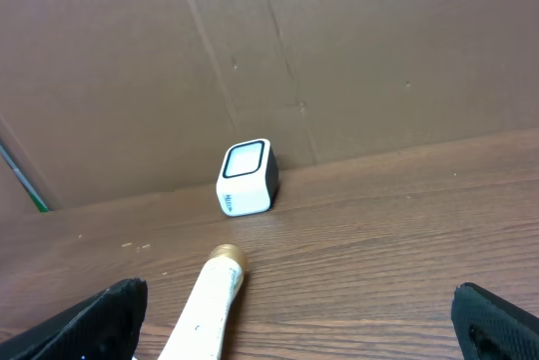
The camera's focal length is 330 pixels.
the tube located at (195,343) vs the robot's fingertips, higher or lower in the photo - lower
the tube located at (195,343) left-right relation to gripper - left
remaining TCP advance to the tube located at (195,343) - 5.0 inches
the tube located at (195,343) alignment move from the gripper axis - left 3.7 inches, then down 7.2 inches
